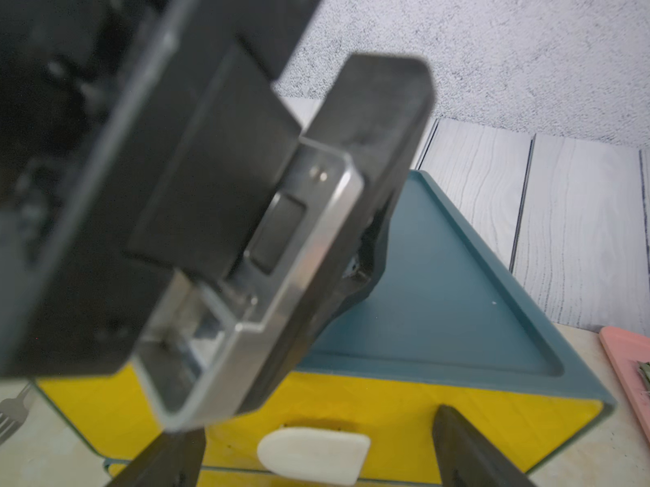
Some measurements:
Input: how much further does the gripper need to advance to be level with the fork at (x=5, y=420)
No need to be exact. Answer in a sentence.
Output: The along-axis distance from the fingertips to the fork at (x=5, y=420) works out to 4 inches.
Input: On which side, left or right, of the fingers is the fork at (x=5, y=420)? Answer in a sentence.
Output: In this image, the fork at (x=5, y=420) sits on the gripper's left.
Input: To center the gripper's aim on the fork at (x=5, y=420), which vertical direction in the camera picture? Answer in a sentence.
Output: To face the fork at (x=5, y=420) head-on, the arm should shift in its camera frame down.
